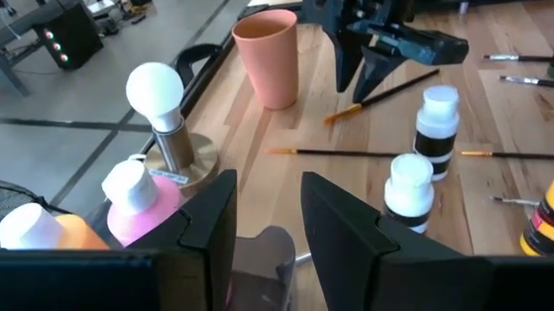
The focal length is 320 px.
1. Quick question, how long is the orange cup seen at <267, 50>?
Approx. 0.135 metres.
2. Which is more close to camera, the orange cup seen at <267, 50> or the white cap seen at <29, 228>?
The white cap.
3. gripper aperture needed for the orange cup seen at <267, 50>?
Approx. 0.073 metres.
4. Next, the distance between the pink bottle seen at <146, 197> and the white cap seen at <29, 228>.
Approx. 0.067 metres.
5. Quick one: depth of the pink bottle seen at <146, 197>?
Approx. 0.196 metres.
